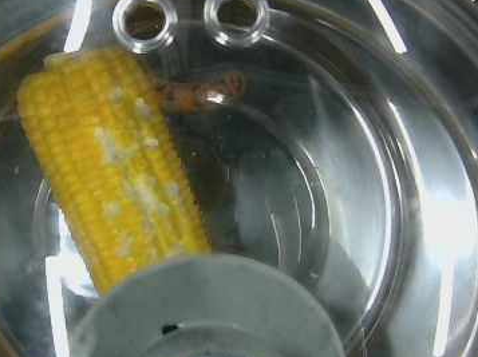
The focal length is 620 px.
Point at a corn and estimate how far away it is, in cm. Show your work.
Location: (94, 125)
Edges: (50, 185), (169, 137)
Apparent size = √((169 - 50)² + (185 - 137)²) = 128 px
Physical size ≈ 4.8 cm
Distance = focal length × physical size / apparent size = 620 × 4.8 / 128 = 23.2 cm
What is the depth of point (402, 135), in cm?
24.0
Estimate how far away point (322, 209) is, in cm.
28.0
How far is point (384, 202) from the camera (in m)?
0.268
